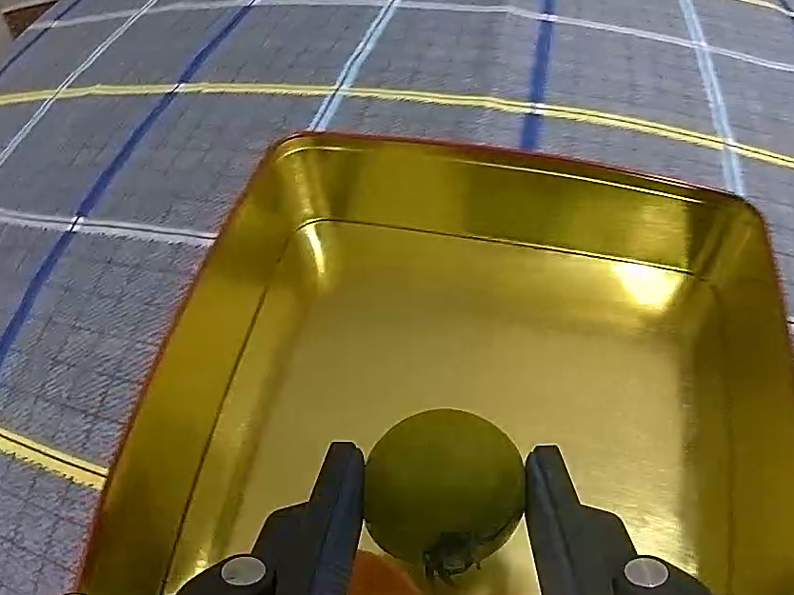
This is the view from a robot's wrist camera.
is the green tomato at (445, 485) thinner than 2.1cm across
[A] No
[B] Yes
A
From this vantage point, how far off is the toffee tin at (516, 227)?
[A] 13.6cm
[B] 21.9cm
B
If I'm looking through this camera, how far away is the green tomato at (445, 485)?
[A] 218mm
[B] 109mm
B
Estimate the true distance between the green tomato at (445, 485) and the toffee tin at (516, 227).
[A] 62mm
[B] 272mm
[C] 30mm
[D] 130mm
D
